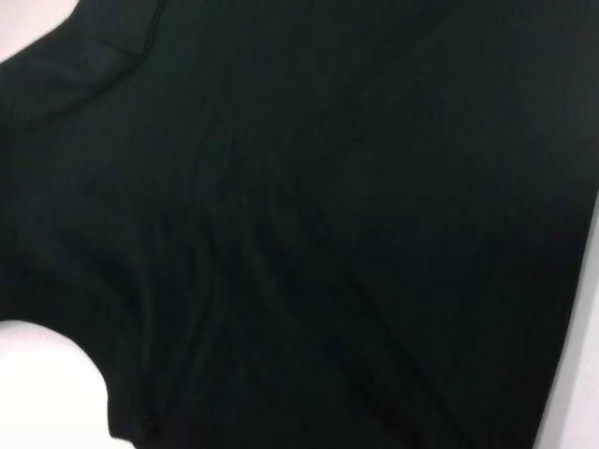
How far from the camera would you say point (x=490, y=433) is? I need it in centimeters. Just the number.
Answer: 21.4
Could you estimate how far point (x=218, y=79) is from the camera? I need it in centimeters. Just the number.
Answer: 37.4
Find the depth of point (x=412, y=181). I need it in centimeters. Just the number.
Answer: 26.8
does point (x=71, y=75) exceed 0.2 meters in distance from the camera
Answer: yes
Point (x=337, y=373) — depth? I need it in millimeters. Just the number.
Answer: 248
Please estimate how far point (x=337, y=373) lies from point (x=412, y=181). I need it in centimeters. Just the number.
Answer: 9.5
